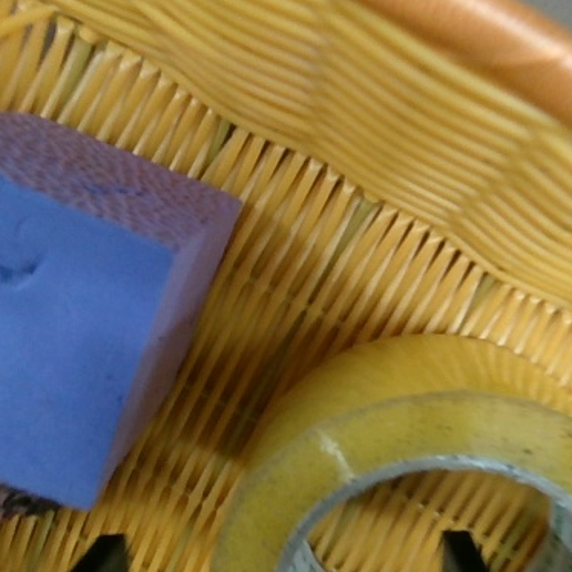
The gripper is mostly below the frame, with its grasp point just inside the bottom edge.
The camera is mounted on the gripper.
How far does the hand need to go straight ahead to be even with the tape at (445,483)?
Looks like 1.2 centimetres.
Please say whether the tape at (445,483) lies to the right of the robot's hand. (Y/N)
Y
